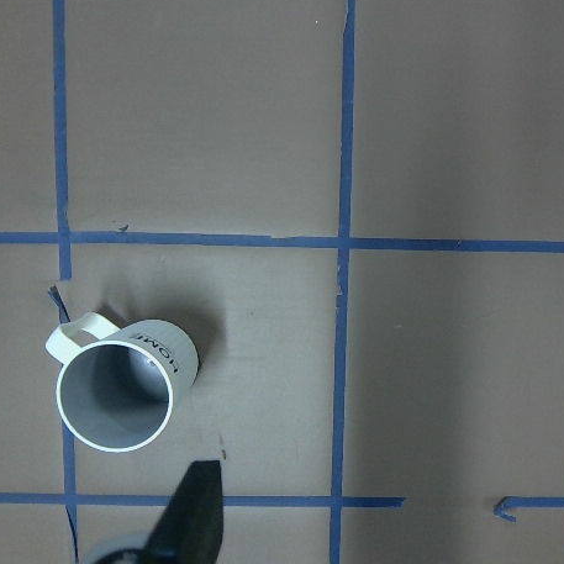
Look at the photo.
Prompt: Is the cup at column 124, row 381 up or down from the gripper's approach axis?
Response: Move the gripper down.

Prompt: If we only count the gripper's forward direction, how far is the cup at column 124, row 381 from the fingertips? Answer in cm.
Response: 34.1cm from the fingertips.

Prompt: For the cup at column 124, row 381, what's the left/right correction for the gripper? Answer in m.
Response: Best guess: 0.214m left.

